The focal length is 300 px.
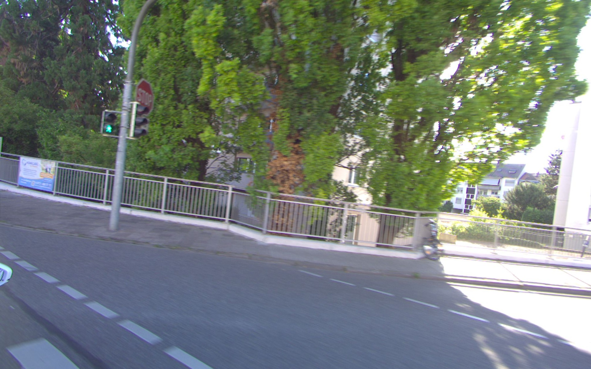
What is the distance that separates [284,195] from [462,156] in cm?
715

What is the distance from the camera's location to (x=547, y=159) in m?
52.5

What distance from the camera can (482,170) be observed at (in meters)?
10.1

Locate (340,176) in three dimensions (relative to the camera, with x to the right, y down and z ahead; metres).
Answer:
(2.43, -0.86, 16.88)

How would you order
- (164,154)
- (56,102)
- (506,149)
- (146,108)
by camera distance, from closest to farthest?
(146,108) → (164,154) → (506,149) → (56,102)

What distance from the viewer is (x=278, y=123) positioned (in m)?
8.37

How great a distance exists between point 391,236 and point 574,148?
38022mm

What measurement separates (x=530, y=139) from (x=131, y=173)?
486 inches

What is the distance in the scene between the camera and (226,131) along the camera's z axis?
903 centimetres

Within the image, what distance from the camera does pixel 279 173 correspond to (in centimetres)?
889

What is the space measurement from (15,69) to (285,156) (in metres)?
24.0

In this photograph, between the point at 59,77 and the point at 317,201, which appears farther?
the point at 59,77

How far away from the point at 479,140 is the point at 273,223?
8.17 m

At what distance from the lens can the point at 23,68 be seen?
68.6ft

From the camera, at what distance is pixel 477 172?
9.97 meters

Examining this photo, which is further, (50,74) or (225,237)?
(50,74)

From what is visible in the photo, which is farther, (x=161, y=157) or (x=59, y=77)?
(x=59, y=77)

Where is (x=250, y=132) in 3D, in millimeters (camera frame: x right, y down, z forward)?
(-1361, -1685, 8880)

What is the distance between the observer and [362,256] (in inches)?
324

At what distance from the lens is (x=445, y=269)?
8.00 m

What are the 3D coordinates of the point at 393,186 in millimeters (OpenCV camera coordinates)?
(2845, -183, 8903)

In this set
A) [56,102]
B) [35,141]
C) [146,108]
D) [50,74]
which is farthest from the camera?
[56,102]

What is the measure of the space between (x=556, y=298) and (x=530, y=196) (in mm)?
51886
